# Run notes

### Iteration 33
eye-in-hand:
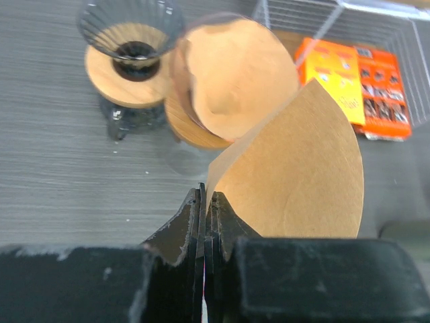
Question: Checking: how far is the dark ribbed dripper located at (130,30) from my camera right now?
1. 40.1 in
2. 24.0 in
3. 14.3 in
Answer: 3

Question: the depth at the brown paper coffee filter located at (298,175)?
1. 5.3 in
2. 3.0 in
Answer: 1


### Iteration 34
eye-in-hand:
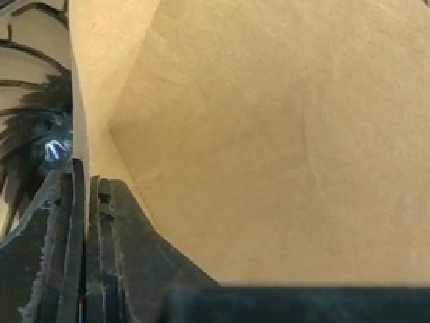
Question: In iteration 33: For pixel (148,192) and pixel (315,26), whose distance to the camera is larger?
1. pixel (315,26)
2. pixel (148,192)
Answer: 1

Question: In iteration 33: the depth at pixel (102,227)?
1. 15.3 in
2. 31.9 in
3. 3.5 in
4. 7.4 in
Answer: 1

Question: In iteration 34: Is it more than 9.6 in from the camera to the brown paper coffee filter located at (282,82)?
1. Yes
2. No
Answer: 2

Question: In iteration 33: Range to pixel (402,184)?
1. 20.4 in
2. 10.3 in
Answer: 1

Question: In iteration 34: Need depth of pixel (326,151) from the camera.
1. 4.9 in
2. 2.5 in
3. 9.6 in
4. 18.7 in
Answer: 1

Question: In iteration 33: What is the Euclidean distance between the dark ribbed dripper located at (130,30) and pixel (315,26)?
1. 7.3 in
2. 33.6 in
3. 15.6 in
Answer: 3

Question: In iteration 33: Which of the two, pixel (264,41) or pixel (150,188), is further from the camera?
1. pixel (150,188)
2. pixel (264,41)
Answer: 1

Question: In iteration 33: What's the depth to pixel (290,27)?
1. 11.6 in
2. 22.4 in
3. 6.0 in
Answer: 2

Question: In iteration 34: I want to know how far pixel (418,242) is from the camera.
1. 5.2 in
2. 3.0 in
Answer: 1

